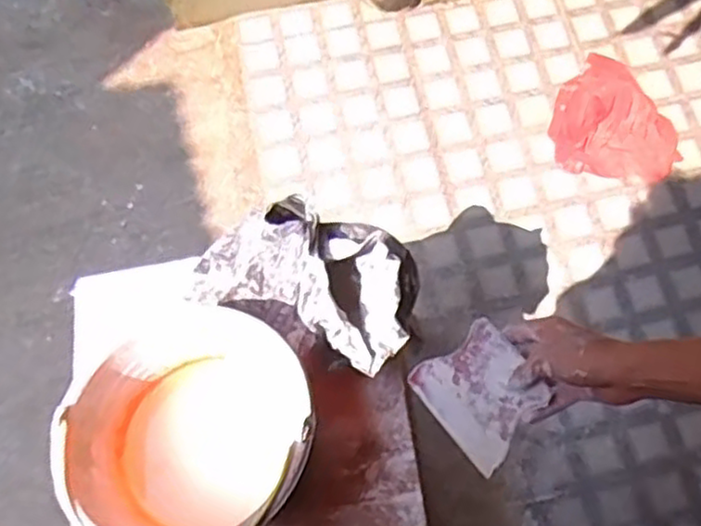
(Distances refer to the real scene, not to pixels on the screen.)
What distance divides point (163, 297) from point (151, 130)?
2.688 ft

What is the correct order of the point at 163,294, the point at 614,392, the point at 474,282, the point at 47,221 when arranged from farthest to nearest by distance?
the point at 47,221
the point at 474,282
the point at 163,294
the point at 614,392

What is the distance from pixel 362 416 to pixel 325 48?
1.03 meters

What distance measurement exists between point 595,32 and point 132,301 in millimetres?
1258

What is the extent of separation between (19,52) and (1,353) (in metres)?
0.73

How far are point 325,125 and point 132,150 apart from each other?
1.421 feet

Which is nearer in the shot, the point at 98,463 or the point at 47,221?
the point at 98,463

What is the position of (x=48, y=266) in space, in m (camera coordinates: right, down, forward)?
(-0.618, 0.011, 1.611)

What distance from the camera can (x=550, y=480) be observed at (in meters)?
1.32

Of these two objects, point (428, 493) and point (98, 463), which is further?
point (428, 493)

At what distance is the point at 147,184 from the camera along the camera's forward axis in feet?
5.50

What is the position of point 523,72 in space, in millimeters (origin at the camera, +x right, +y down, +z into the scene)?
(408, -447, 1677)

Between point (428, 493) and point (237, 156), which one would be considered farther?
point (237, 156)

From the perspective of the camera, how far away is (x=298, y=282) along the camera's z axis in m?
0.93

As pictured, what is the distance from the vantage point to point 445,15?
67.92 inches

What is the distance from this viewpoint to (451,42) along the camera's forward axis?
172.0 cm

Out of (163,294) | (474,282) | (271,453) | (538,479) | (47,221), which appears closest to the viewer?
(271,453)

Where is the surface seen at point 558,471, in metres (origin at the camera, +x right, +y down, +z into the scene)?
(0.400, 0.403, 1.331)

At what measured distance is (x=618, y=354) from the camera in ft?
1.78

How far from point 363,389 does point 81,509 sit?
36.9 centimetres

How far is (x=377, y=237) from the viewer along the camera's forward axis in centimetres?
95.1

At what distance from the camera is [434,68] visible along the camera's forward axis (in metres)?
1.71

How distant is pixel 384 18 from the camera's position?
5.738 feet
